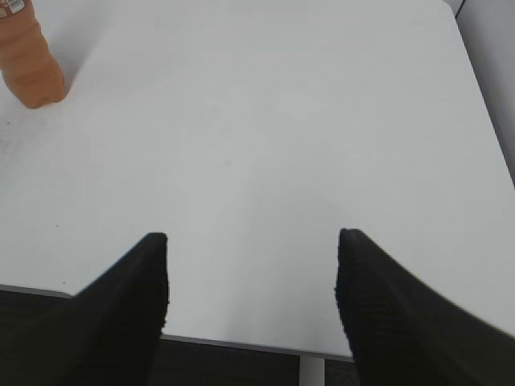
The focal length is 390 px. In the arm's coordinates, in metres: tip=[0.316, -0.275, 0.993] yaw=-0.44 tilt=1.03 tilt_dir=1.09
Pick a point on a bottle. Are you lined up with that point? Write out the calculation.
Bottle: pixel (30, 71)
Spot straight below the gripper: (233, 383)
Error right in the picture ~ -0.225 m
Error up in the picture ~ 0.299 m
Picture right, in the arm's axes = (cos(yaw), sin(yaw)) = (cos(-0.44), sin(-0.44)) = (0.905, -0.426)
Picture up, in the arm's axes = (-sin(yaw), cos(yaw)) = (0.426, 0.905)
Move = error right * picture right + error up * picture up = -0.225 * (0.905, -0.426) + 0.299 * (0.426, 0.905) = (-0.076, 0.366) m
New position = tip + move = (0.316, -0.275) + (-0.076, 0.366) = (0.240, 0.091) m
Distance to move = sqrt((-0.076)**2 + 0.366**2) = 0.374 m
Lined up (within 0.02 m)? 0.374 >= 0.02, so no
